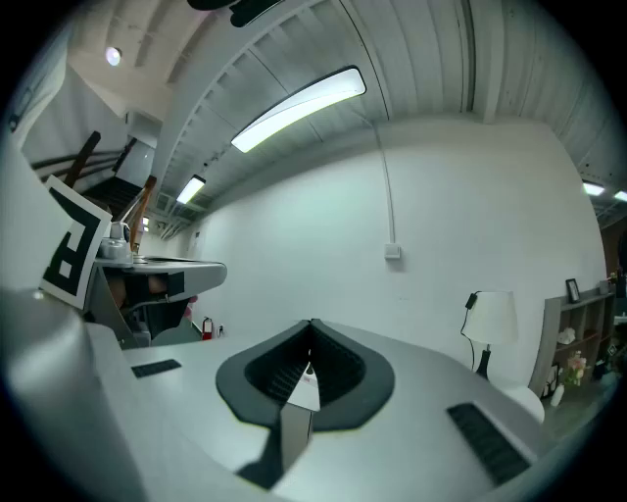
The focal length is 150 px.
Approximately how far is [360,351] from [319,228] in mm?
1071

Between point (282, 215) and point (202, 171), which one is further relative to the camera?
point (202, 171)

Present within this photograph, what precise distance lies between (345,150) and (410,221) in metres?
0.86

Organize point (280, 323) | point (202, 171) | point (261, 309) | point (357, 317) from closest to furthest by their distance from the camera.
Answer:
1. point (357, 317)
2. point (280, 323)
3. point (261, 309)
4. point (202, 171)

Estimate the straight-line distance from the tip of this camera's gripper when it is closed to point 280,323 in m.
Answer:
1.17

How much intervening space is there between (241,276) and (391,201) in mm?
1583

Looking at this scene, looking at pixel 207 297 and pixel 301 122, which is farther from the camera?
pixel 207 297

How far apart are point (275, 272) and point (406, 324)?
1.04m

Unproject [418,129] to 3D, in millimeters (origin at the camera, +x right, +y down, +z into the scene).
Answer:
(822, -947, 823)

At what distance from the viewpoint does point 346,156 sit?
1.14 metres

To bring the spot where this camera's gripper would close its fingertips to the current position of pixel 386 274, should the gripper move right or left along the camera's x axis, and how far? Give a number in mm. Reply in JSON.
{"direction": "right", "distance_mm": 425}

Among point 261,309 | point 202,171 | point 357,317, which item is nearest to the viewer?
point 357,317

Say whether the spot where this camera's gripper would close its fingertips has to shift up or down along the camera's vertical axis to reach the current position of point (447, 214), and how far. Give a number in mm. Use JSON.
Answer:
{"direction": "up", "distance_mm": 261}

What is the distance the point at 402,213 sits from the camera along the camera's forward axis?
81.5cm

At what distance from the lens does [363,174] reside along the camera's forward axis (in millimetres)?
1010

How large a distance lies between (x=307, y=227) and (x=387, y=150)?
0.88 metres

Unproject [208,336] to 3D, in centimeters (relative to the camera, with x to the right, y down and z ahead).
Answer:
(-142.5, 116.4, 158.4)

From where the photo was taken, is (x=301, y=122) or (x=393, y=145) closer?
(x=393, y=145)

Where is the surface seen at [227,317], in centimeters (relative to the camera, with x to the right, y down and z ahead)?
(-103.2, 79.9, 154.6)

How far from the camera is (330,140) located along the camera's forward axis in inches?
50.52

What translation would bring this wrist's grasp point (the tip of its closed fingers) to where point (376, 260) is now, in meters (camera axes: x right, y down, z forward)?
(0.381, 0.005, 0.738)

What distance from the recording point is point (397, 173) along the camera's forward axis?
87.5cm

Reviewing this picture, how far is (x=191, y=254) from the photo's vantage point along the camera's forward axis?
2883mm

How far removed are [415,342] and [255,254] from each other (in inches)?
59.17

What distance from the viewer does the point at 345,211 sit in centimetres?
103.1

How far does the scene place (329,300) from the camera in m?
0.95

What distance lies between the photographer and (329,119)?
1.10 metres
